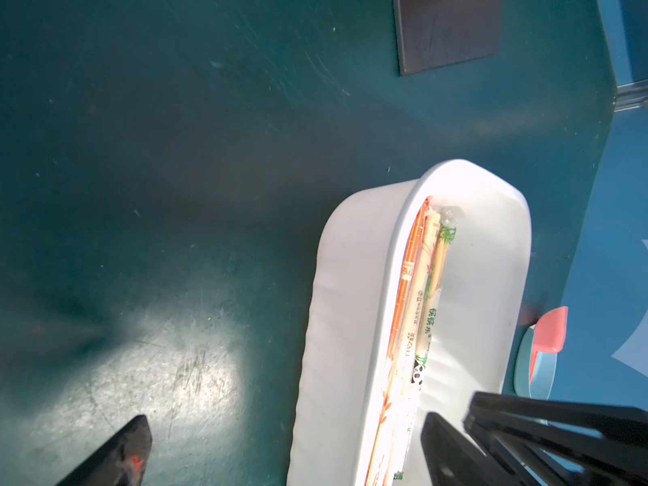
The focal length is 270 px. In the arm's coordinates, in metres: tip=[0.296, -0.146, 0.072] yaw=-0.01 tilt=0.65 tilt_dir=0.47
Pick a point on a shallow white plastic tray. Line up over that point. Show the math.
Shallow white plastic tray: pixel (365, 233)
Going straight down, the gripper lands at: (226, 339)
Offset right in the image ≈ 0.052 m
Offset up in the image ≈ 0.053 m
Image right, in the arm's axes = (cos(yaw), sin(yaw)) = (cos(-0.01), sin(-0.01)) = (1.000, -0.010)
Image up, in the arm's axes = (-sin(yaw), cos(yaw)) = (0.010, 1.000)
Move = offset right × image right + offset up × image up = 0.052 × (1.000, -0.010) + 0.053 × (0.010, 1.000) = (0.053, 0.052) m
Goal = tip + move = (0.296, -0.146) + (0.053, 0.052) = (0.349, -0.094) m
Length of the move = √(0.053² + 0.052²) = 0.074 m
Lined up already (within 0.02 m)? 0.074 ≥ 0.02, so no
